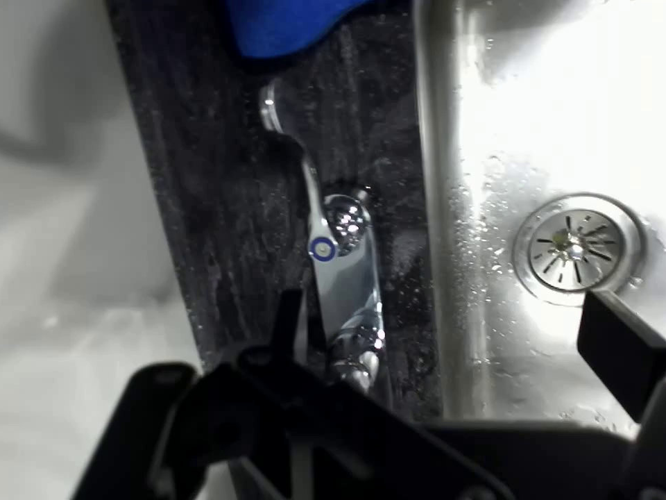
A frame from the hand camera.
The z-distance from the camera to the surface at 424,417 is 41cm.
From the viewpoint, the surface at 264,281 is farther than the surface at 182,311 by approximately 8cm.
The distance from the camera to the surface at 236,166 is 34cm.
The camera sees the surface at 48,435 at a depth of 21cm.
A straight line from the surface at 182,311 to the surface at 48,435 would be 10cm long.
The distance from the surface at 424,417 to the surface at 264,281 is 17cm.
